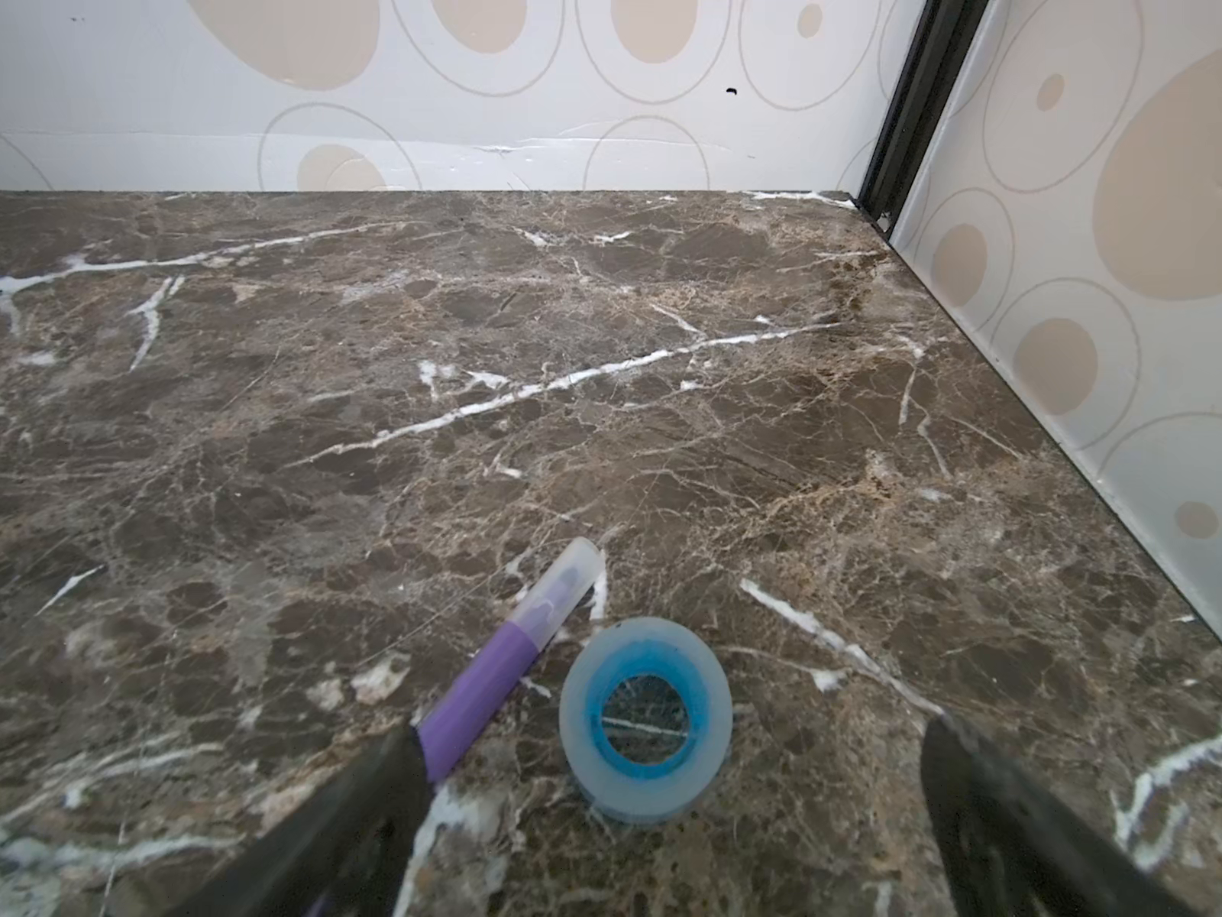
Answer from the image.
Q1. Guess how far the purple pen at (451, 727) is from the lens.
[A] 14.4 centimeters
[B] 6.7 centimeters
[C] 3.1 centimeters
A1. A

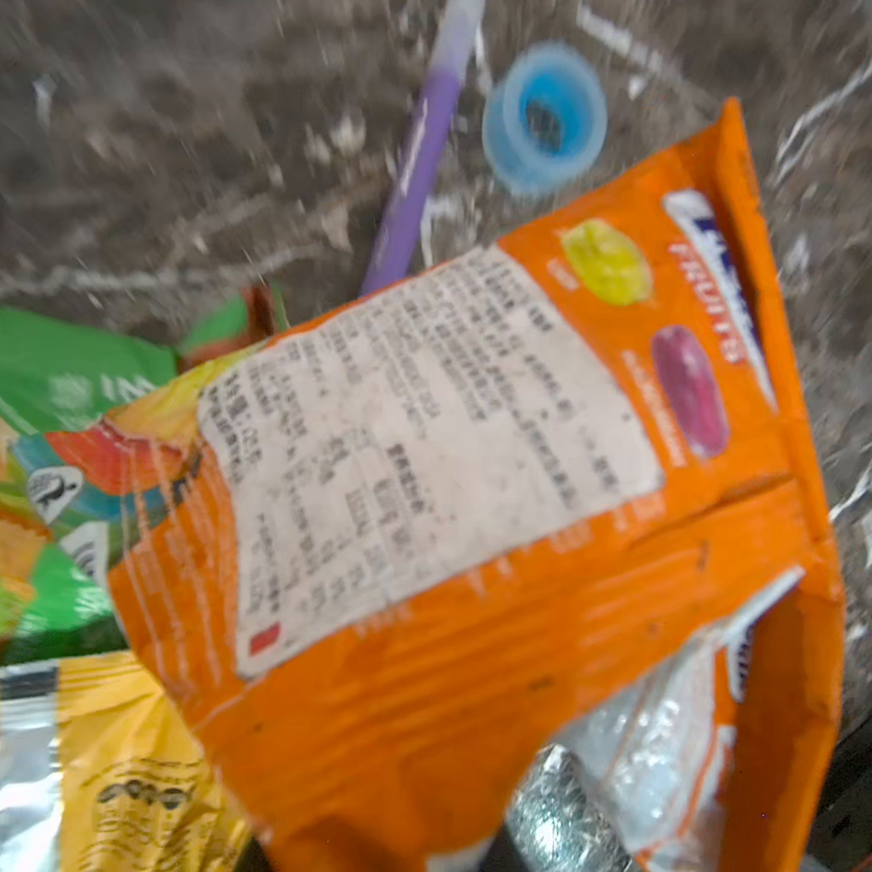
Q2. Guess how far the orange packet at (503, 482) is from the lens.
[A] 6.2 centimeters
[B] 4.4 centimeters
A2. A

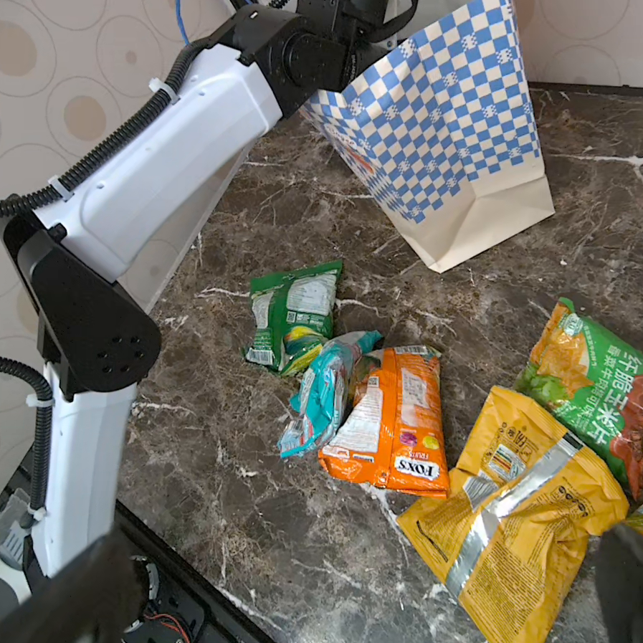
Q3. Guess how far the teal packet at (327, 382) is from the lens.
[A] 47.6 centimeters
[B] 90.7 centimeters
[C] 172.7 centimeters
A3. A

